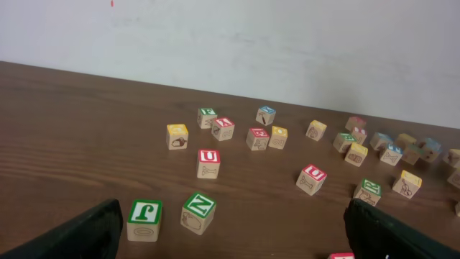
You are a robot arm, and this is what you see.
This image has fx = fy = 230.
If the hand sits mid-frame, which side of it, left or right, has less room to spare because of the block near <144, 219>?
left

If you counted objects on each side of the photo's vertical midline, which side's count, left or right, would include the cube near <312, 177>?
right

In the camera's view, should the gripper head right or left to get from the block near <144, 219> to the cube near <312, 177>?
right

